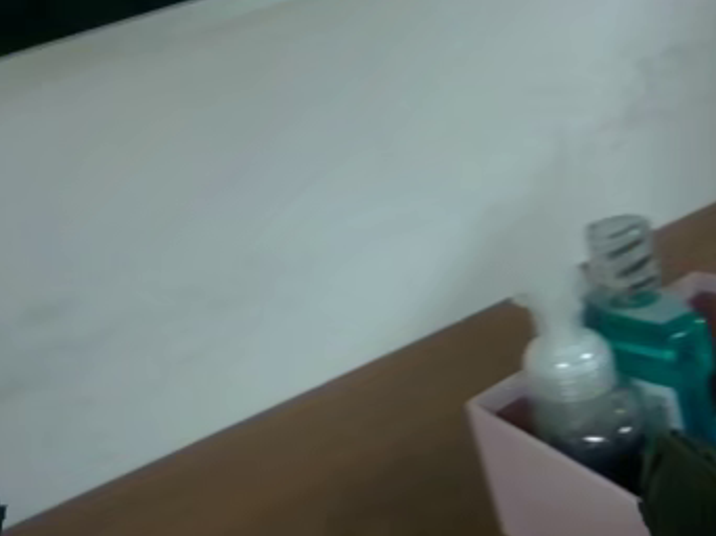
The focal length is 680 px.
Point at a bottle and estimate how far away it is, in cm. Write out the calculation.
Location: (645, 321)
Opposite edges: (616, 358), (695, 312)
Size in the image = √((695 − 616)² + (358 − 312)²) = 91 px
Actual size ≈ 4.4 cm
Distance from the camera = focal length × actual size / size in the image = 680 × 4.4 / 91 = 32.9 cm
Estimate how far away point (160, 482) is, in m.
0.596
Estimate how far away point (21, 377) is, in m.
0.588
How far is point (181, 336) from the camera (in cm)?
62.8
